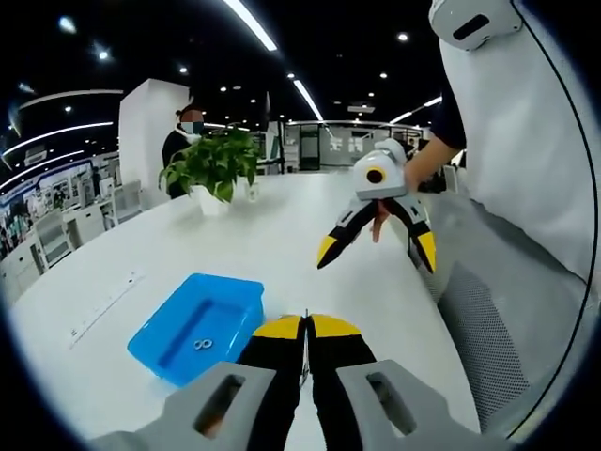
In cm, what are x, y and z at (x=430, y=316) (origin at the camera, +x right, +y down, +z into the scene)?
(18.5, 13.2, 22.5)

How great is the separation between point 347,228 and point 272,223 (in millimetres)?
362

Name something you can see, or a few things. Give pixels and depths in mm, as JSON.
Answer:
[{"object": "potted plant", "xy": [214, 164], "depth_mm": 578}]

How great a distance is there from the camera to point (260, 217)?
0.66 metres

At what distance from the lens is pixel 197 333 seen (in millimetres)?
212

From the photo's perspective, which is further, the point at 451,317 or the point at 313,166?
the point at 313,166

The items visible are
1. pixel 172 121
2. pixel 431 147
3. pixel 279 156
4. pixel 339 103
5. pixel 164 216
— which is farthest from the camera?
pixel 339 103

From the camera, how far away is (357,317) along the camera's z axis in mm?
249

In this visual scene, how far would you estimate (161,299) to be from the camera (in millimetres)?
266

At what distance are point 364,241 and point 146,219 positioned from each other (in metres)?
0.92

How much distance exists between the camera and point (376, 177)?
25.3 centimetres

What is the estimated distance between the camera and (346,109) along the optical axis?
4864 mm

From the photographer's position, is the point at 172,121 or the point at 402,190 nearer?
the point at 402,190

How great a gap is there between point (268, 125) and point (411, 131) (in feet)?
16.08

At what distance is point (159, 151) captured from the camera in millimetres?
2316

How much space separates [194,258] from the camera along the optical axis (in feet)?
1.32

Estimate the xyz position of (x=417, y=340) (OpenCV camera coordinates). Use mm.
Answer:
(144, 146, 191)

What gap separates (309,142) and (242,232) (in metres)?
5.27
